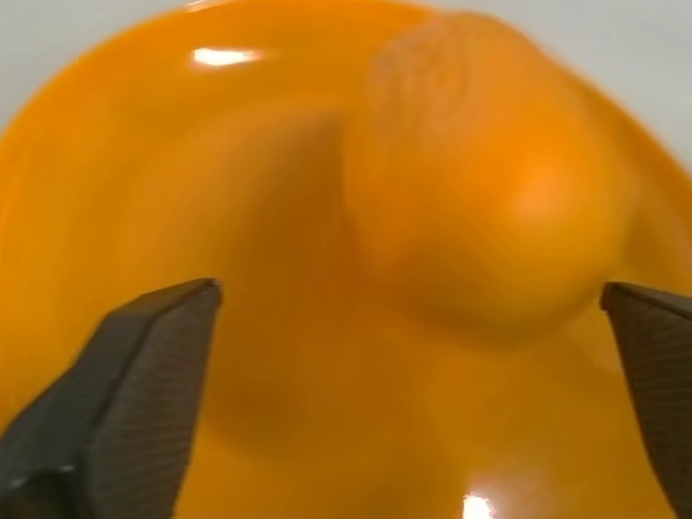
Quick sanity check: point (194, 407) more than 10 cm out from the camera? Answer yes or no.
no
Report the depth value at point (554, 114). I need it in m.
0.103 m
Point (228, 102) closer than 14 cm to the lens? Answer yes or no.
no
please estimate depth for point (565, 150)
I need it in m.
0.100 m
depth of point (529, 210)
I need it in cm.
9.8 cm
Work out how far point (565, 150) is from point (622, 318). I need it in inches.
1.2 in
